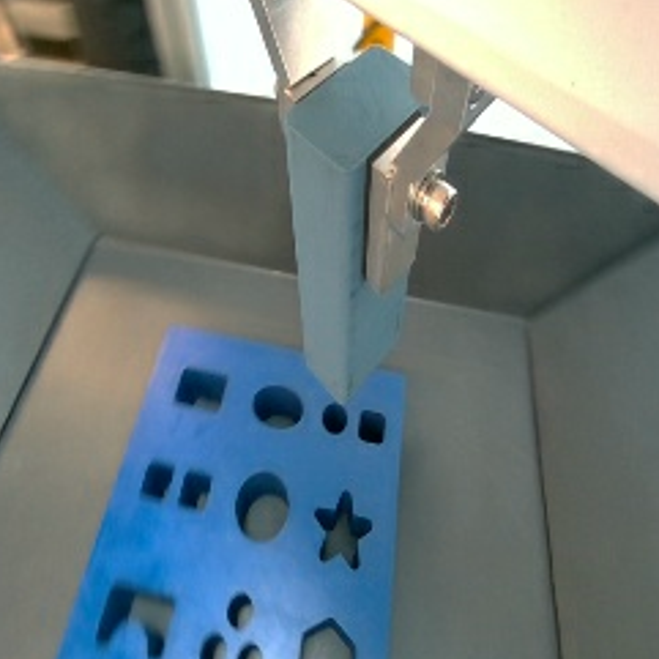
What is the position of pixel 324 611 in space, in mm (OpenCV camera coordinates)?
(-4, 154, 311)

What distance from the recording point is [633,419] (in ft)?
1.177

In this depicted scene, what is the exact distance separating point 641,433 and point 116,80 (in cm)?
53.0

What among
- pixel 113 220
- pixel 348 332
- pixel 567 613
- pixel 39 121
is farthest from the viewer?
pixel 113 220

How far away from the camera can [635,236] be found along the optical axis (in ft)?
1.313

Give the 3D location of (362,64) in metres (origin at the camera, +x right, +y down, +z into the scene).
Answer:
(0.010, -0.059, 0.126)

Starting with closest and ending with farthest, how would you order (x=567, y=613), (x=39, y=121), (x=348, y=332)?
1. (x=348, y=332)
2. (x=567, y=613)
3. (x=39, y=121)

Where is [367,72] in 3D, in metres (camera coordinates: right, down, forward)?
(0.011, -0.057, 0.125)

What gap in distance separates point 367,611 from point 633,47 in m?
0.312

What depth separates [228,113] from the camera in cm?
41.5

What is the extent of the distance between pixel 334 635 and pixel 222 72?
17.42 inches

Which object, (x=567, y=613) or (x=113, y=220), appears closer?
(x=567, y=613)

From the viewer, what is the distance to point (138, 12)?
59.3cm

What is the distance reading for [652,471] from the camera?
33.6 centimetres

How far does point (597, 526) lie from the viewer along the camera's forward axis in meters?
0.352

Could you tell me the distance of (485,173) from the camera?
39.4 centimetres

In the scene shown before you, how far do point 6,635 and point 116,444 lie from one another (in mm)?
133

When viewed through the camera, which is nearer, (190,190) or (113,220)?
(190,190)

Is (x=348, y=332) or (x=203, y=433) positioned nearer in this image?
(x=348, y=332)

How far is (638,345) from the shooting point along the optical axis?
37.6 centimetres

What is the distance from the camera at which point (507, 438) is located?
0.423m

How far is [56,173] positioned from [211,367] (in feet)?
0.867

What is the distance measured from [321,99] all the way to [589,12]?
73 millimetres
